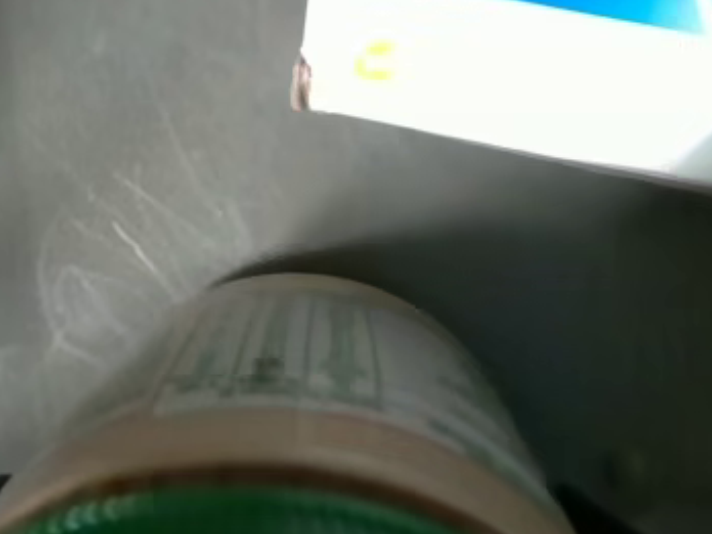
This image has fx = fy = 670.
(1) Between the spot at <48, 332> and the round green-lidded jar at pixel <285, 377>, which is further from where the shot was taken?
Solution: The spot at <48, 332> is further.
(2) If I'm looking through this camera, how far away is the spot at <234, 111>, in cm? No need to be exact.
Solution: Depth: 10 cm.
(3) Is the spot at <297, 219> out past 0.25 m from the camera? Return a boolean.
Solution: False
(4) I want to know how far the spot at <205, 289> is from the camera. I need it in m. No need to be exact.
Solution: It's 0.11 m away.
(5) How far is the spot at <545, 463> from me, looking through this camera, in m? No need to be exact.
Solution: Around 0.11 m.
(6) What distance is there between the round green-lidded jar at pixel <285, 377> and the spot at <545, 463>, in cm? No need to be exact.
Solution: About 6 cm apart.
